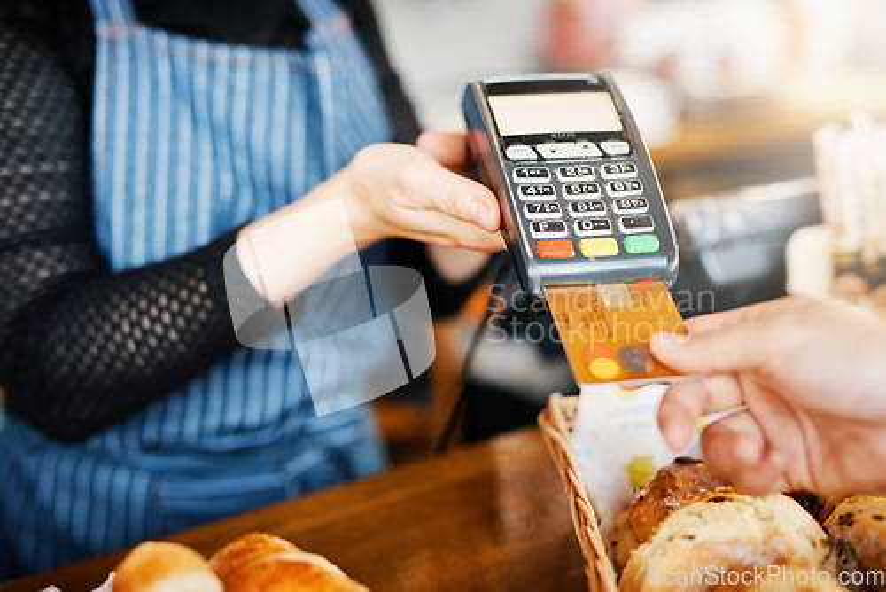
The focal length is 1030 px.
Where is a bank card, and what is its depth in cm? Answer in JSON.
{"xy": [613, 330], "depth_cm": 42.7}
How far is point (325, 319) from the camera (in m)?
0.60
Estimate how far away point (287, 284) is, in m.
0.57
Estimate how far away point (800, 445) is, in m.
0.46
